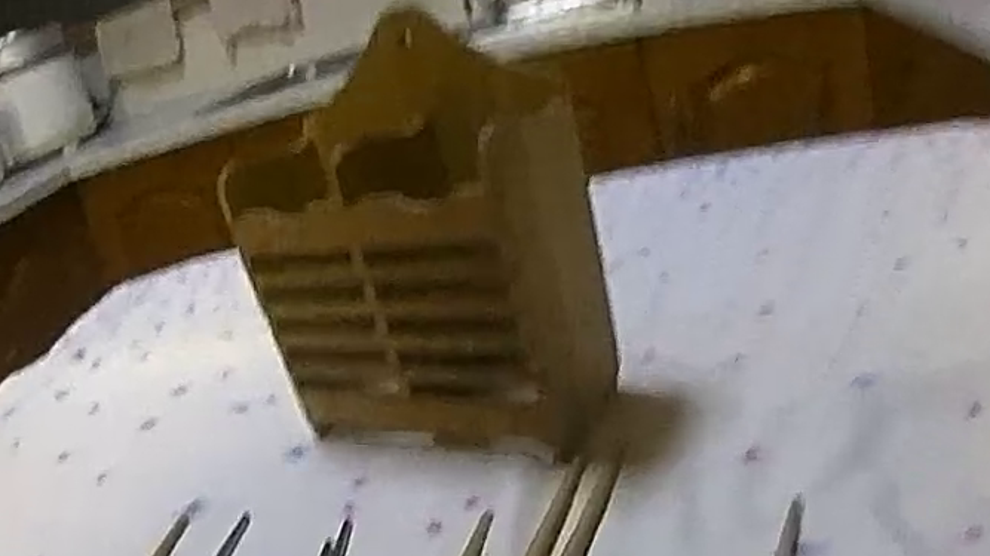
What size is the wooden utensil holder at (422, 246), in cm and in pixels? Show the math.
Real span ≈ 18.5 cm
Edges: (372, 34), (455, 442)
Span in pixels = √((455 - 372)² + (442 - 34)²) = 416 px
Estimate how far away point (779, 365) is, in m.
0.38
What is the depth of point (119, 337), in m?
0.66
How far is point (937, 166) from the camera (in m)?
0.55
